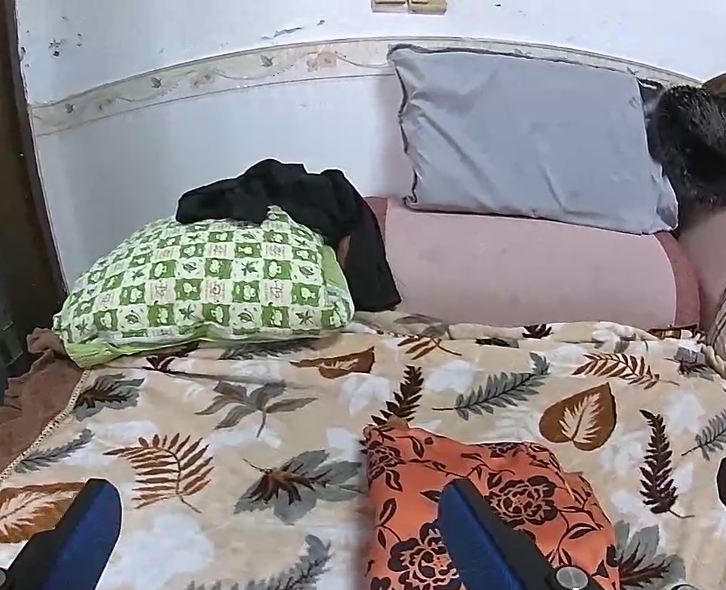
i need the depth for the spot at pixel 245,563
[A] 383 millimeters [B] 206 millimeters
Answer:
[A]
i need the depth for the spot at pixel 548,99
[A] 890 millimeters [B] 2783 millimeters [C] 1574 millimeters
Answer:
[A]
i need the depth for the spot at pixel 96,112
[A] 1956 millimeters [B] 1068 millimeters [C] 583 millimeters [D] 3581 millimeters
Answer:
[B]
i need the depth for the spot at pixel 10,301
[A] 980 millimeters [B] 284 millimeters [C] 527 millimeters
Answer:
[A]
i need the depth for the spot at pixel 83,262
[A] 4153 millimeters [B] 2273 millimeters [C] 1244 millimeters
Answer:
[C]
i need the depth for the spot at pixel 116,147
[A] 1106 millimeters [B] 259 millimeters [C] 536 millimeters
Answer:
[A]
